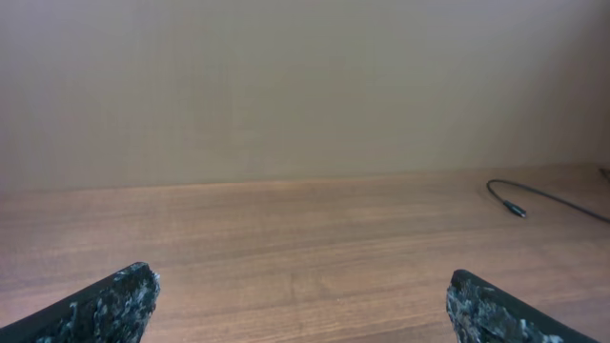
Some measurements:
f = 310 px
How far back from the lens is the spot at pixel <351, 249>? Use metres. Just the number. Answer: 0.44
What's the straight distance from the spot at pixel <458, 245> over to the spot at pixel <75, 267>? Use metres. Just the number. Answer: 0.53
Which one is less deep in the scene, the spot at pixel <75, 267> or the spot at pixel <458, 245>? Answer: spot at pixel <75, 267>
The spot at pixel <448, 133> or the spot at pixel <119, 189>, farther from camera? Answer: spot at pixel <448, 133>
Can you tell how far the spot at pixel <319, 223> is from the camera? Use metres. Just the number. Answer: 0.50
Give the depth of the spot at pixel <481, 72> relative to the camera. Use metres. Just the number. Answer: 0.65
